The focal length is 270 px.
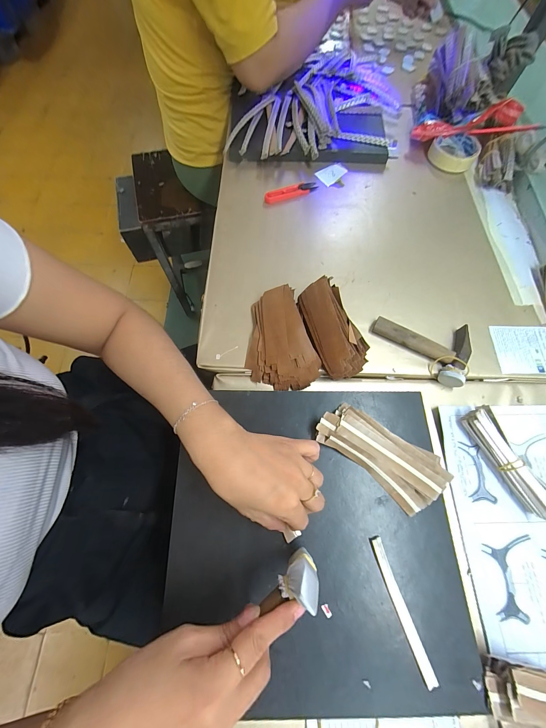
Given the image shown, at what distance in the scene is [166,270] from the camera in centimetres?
94.8

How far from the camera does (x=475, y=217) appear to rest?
47.8cm

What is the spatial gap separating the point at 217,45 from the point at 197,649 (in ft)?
2.687

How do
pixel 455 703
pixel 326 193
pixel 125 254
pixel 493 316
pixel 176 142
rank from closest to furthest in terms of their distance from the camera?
pixel 455 703, pixel 493 316, pixel 326 193, pixel 176 142, pixel 125 254

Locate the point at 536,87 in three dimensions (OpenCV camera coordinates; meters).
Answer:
(0.750, -0.786, 0.773)

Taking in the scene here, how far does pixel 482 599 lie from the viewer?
0.956 feet

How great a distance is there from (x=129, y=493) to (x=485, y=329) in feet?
1.826

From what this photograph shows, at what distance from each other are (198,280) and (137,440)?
0.963 metres

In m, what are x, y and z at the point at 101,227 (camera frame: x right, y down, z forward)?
(-0.907, -0.723, 1.439)

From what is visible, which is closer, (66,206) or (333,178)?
(333,178)

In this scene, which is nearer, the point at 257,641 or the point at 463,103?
the point at 257,641

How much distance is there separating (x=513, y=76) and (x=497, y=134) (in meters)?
0.093

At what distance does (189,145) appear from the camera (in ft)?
2.103

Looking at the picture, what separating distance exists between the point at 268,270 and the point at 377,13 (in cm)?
86.4

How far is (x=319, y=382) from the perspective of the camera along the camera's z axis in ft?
1.265

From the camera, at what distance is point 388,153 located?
521 mm

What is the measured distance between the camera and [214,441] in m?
0.244

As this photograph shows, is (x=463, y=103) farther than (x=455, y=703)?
Yes

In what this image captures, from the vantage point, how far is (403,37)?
0.711m

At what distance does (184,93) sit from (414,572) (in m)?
0.886

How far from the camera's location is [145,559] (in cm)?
39.1

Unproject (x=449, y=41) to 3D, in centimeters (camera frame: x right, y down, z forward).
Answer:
(34.0, -62.1, 52.3)

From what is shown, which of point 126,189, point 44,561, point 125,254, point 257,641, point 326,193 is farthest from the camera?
point 125,254
